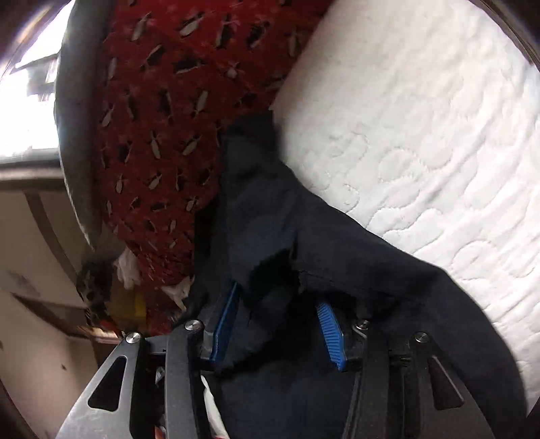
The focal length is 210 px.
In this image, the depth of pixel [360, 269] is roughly one hundred four millimetres.
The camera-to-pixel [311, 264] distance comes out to one hundred eighteen millimetres.
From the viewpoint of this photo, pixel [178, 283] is six hundred ninety-seven millimetres away.
